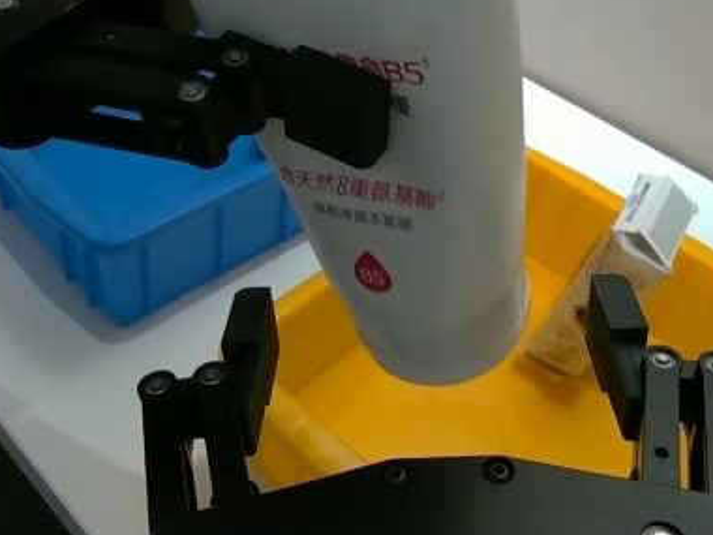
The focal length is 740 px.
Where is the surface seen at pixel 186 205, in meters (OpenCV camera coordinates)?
(-0.085, -0.032, 0.375)

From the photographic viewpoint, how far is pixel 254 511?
11.7 centimetres

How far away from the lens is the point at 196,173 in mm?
495

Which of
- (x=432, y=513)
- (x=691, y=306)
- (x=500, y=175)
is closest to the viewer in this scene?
(x=432, y=513)

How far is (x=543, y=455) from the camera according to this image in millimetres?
378

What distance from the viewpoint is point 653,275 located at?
339 mm

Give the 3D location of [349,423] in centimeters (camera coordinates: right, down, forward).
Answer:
(-0.3, 7.7, 37.8)

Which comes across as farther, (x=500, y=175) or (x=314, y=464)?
(x=314, y=464)

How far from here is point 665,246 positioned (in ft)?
1.114

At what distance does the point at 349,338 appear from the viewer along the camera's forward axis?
397mm

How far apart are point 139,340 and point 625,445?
0.854ft

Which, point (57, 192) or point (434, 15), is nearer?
point (434, 15)

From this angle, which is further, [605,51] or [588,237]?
[605,51]

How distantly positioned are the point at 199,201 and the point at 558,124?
13.25 inches

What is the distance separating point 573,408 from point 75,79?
13.24 inches

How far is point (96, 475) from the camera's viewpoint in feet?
1.146

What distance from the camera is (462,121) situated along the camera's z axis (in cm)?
12.6

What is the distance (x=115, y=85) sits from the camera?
12.5cm

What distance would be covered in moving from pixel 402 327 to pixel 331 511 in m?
0.065

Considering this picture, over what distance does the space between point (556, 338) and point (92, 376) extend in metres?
0.238

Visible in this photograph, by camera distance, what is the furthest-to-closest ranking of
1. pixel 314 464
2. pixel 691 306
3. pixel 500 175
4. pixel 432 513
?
pixel 691 306 → pixel 314 464 → pixel 500 175 → pixel 432 513

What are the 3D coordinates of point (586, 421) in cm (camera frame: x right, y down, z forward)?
(12.3, 8.1, 39.5)

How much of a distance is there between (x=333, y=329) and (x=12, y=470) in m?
0.817
